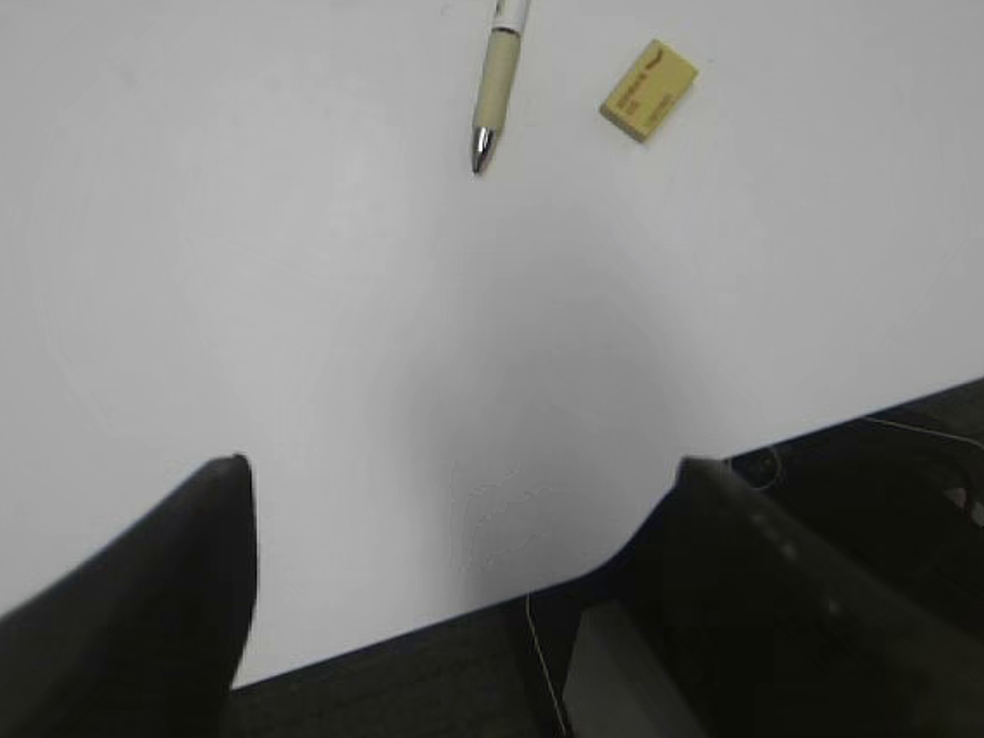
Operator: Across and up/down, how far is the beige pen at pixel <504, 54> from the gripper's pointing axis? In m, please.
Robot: 0.02 metres right; 0.05 metres up
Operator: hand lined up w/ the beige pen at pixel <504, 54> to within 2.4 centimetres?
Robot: no
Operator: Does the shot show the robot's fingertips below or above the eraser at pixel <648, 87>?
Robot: below
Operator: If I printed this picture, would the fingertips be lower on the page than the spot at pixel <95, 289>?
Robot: yes
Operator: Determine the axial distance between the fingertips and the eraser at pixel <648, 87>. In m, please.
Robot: 0.20 metres
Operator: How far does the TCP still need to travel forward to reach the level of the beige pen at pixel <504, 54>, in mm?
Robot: 214 millimetres
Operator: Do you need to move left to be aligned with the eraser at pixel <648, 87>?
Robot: no
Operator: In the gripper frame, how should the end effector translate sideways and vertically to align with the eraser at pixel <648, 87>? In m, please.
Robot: 0.07 metres right; 0.04 metres up
